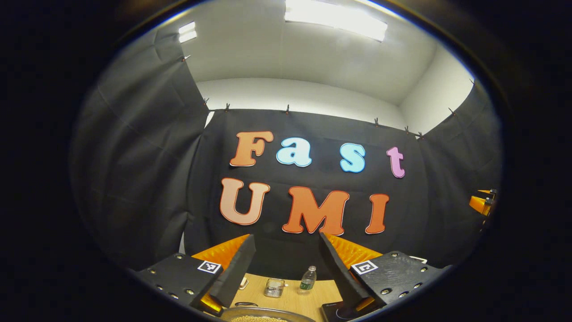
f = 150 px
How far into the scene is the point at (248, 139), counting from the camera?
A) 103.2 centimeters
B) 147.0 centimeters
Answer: A)
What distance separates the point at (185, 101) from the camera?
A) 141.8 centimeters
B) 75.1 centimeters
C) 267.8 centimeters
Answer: B)
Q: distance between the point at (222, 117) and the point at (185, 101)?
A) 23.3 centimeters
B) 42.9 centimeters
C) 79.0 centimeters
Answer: B)
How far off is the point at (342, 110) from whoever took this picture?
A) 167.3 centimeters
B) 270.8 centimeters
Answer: A)
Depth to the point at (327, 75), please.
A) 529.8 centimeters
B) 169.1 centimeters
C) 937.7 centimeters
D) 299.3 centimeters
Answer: B)
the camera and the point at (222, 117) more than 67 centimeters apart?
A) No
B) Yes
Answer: B)
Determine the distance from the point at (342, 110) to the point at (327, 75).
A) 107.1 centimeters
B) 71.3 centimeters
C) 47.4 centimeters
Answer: B)
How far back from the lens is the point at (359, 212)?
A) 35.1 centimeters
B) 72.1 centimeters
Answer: B)
